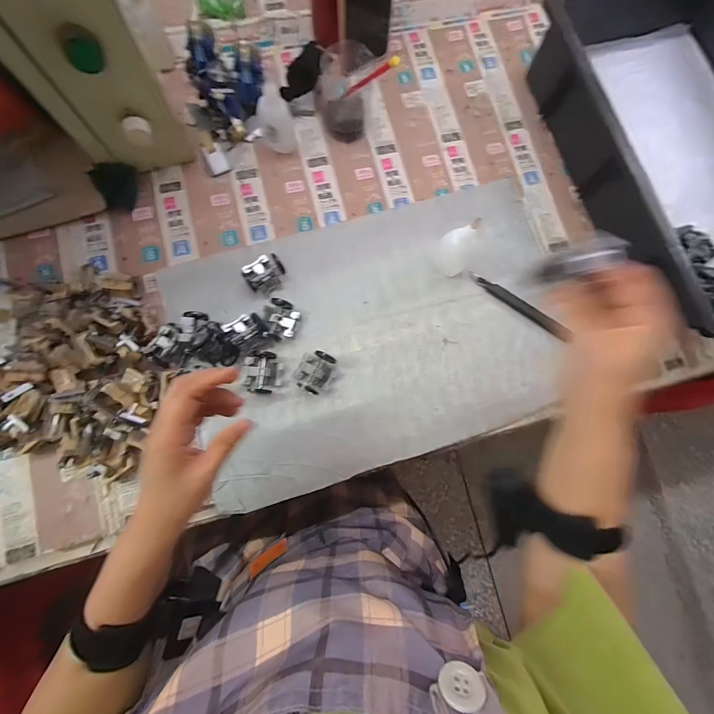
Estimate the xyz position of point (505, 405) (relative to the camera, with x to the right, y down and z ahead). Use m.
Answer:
(0.184, 0.060, 0.407)

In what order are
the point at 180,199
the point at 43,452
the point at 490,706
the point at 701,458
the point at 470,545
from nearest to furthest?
the point at 490,706, the point at 43,452, the point at 180,199, the point at 470,545, the point at 701,458

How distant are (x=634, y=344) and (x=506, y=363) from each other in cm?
18.1

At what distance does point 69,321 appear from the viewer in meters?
0.334

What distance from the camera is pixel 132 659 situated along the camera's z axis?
0.260 m

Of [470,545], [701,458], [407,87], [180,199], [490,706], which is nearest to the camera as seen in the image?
[490,706]

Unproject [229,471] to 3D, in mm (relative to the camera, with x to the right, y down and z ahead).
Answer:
(-141, 126, 361)

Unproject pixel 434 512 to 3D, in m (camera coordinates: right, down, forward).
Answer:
(0.249, 0.498, 1.052)

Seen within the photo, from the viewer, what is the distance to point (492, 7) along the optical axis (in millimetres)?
496

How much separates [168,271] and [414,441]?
36.2 centimetres

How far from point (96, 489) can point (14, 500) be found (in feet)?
0.256

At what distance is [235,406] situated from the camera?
0.961 ft

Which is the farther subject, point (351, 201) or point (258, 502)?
point (351, 201)

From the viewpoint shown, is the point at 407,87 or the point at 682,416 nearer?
the point at 407,87

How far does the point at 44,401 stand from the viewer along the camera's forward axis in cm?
33.6

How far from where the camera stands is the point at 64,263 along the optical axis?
1.290 feet

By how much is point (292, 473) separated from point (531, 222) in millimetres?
450

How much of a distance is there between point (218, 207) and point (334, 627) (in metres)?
0.447

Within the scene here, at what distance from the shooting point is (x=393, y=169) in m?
0.450

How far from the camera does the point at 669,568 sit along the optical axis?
105.4 cm

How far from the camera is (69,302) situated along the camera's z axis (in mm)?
362

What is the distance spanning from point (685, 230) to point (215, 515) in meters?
0.620

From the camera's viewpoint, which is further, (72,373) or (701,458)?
(701,458)
